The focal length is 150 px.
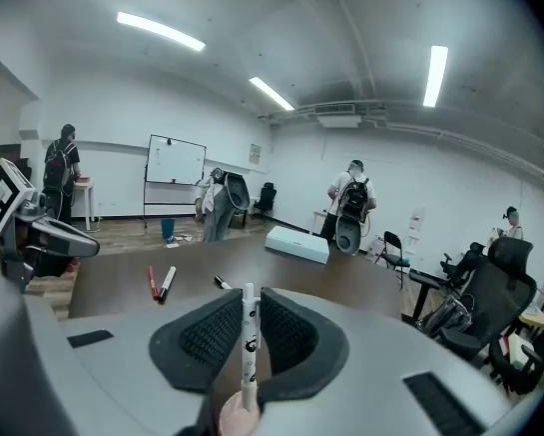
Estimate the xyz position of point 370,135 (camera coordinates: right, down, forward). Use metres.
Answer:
(2.373, -1.900, 3.009)

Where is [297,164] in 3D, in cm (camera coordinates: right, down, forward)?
(78.0, -156.1, 428.3)

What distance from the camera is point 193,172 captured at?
2.977 metres

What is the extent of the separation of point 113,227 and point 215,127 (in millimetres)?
3096

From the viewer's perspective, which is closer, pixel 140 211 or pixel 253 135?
pixel 140 211

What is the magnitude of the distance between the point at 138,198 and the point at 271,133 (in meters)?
4.331

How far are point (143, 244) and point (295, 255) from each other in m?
2.242

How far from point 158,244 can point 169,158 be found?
5.803 ft

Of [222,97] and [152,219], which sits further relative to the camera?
[222,97]

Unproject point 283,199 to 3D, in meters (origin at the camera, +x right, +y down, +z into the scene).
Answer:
(0.371, -0.566, 4.612)

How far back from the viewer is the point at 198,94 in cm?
256.7

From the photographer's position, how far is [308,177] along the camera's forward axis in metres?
4.085

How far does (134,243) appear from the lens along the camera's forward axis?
1.672 meters

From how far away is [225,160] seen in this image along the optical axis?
3642 millimetres

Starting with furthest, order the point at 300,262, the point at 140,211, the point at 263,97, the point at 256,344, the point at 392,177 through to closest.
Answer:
the point at 263,97 > the point at 392,177 > the point at 140,211 > the point at 300,262 > the point at 256,344

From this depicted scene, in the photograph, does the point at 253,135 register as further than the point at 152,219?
Yes

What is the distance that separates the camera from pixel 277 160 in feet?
15.460

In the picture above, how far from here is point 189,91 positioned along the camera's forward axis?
239.7cm

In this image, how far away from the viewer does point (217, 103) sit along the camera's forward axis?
9.779 feet

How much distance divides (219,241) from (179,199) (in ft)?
9.704

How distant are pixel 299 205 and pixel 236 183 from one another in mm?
2825

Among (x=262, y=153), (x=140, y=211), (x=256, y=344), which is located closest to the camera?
(x=256, y=344)

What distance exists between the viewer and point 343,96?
2.847 metres
